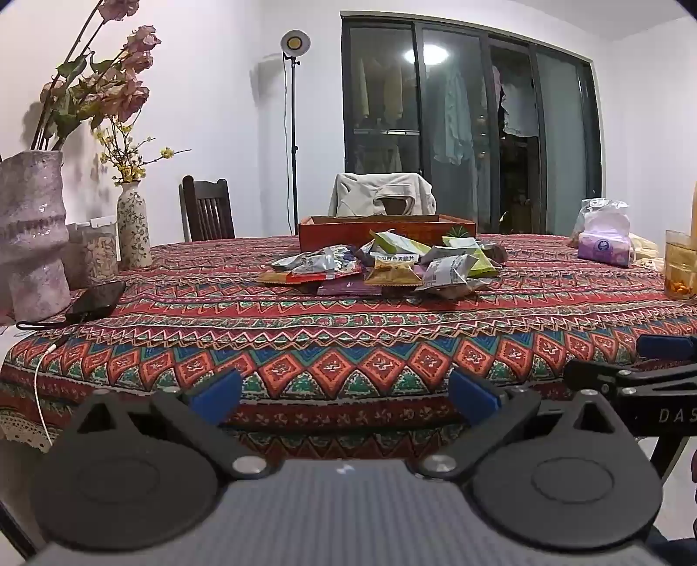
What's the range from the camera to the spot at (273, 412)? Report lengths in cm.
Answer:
20.6 cm
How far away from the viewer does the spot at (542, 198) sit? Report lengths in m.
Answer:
2.248 m
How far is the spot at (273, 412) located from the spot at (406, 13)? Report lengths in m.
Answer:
2.704 m
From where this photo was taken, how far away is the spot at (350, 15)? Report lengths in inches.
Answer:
70.3 in
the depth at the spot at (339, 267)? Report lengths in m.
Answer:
0.397 m
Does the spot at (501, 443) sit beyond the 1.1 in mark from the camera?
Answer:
Yes
